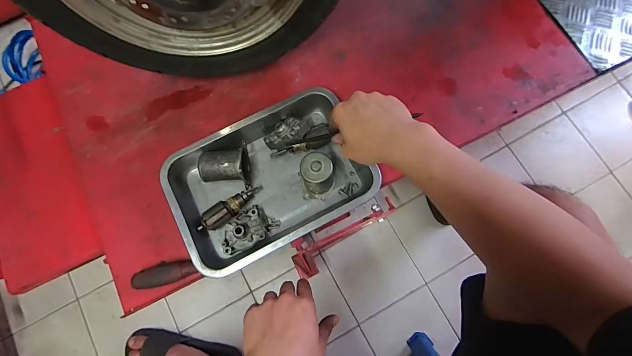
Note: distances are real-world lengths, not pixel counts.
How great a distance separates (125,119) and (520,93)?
0.71m

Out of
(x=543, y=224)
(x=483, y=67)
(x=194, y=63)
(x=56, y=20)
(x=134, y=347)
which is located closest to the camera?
(x=543, y=224)

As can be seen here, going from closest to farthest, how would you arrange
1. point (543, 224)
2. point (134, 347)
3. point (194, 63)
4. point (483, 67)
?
point (543, 224) < point (194, 63) < point (483, 67) < point (134, 347)

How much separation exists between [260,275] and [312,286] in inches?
5.49

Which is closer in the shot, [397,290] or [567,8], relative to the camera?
[567,8]

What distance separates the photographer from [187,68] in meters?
0.53

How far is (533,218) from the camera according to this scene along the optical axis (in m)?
0.29

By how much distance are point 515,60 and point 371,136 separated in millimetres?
413

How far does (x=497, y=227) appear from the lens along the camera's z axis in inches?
11.84

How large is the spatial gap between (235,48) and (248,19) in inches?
1.92

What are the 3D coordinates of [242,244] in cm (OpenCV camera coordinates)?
(-11.4, 10.4, 49.9)

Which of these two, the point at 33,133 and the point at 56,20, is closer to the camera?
the point at 56,20

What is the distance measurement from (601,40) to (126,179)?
0.88 meters

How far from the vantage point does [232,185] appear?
1.750ft

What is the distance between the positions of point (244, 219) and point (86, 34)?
34.4 cm

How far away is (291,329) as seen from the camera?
351 millimetres

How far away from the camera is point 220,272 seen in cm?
47.1

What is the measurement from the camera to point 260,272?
2.715 feet

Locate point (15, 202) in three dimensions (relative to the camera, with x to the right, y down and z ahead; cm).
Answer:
(-50.8, 4.1, 53.9)

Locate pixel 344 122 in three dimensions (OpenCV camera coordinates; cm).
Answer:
(3.3, -6.6, 37.9)

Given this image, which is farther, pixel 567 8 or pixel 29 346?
pixel 29 346

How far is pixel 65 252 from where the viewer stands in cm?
51.8

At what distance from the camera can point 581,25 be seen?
0.58 meters
